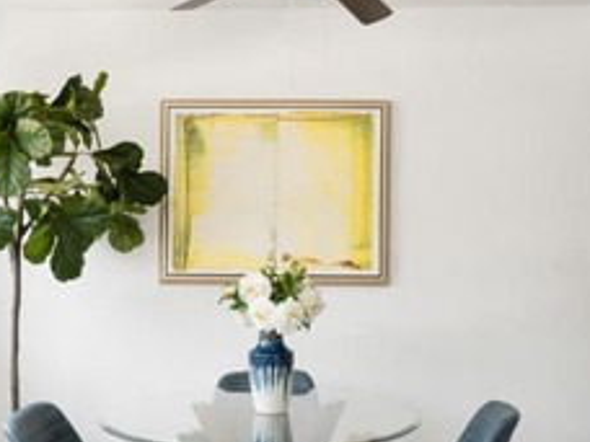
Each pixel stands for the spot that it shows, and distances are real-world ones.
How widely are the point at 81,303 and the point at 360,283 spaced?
1412mm

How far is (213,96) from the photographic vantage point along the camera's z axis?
3842mm

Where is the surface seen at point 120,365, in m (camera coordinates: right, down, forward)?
(-0.88, 0.74, 3.71)

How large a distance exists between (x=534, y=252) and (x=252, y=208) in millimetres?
1434

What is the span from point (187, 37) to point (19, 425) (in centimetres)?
221

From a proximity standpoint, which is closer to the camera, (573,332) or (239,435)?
(239,435)

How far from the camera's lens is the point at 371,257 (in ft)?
12.4

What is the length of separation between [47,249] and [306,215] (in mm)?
1292

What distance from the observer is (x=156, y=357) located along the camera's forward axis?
372 cm

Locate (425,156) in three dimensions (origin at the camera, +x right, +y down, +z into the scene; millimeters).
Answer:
(653, -314, 3832)

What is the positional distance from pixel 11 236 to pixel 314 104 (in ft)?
5.28

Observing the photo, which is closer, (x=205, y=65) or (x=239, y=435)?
(x=239, y=435)

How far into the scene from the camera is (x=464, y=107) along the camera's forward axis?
386cm

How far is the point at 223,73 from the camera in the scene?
12.6 ft

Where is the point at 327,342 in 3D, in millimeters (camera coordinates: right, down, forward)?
(159, 619, 3738)

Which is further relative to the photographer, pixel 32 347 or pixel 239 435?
pixel 32 347

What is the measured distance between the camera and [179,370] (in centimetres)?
372

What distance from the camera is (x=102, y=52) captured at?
3857 mm

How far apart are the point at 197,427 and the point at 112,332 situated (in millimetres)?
1489

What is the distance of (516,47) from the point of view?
3.88 metres

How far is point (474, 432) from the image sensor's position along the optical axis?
269cm
